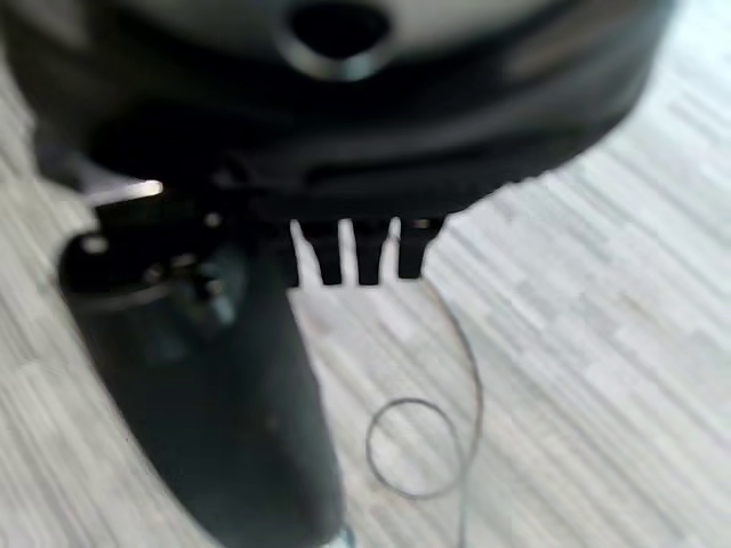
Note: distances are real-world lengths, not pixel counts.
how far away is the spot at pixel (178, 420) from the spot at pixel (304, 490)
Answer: 33 mm
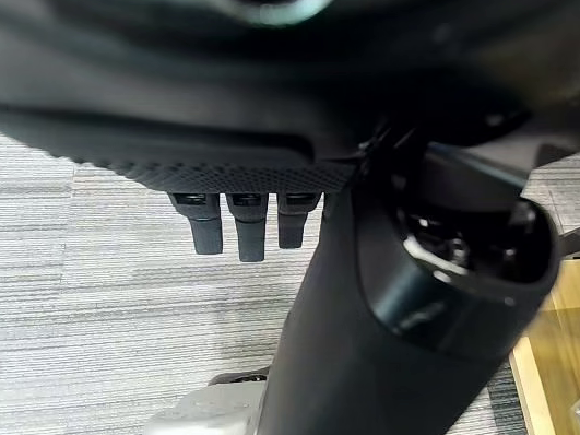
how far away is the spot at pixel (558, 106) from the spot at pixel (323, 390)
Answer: 65 mm
